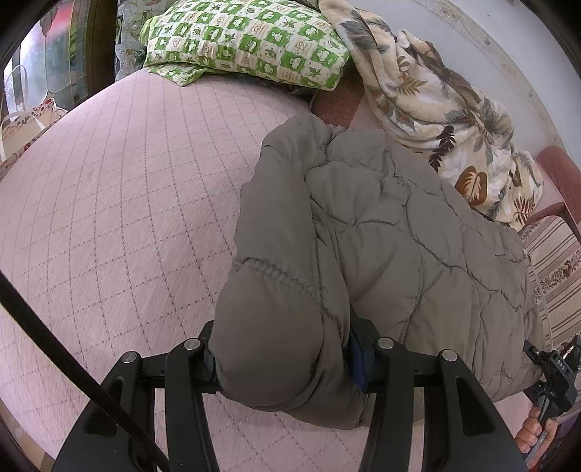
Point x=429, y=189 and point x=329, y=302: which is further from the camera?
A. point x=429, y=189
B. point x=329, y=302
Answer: A
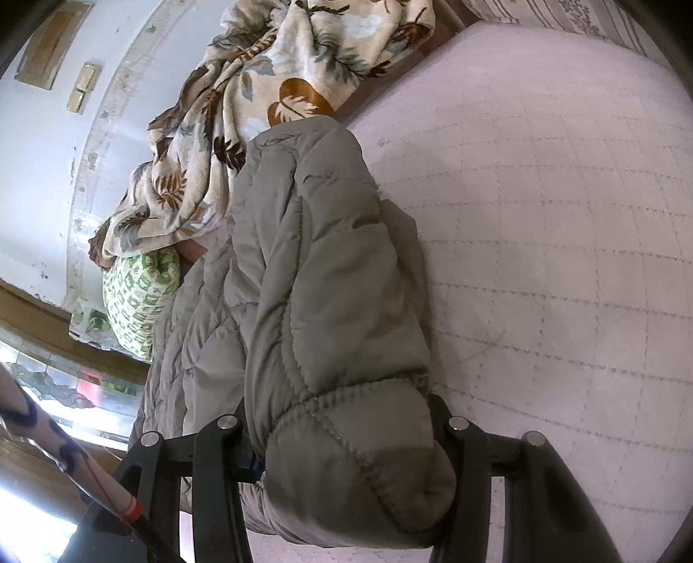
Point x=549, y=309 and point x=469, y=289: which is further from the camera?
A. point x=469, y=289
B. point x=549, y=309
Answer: A
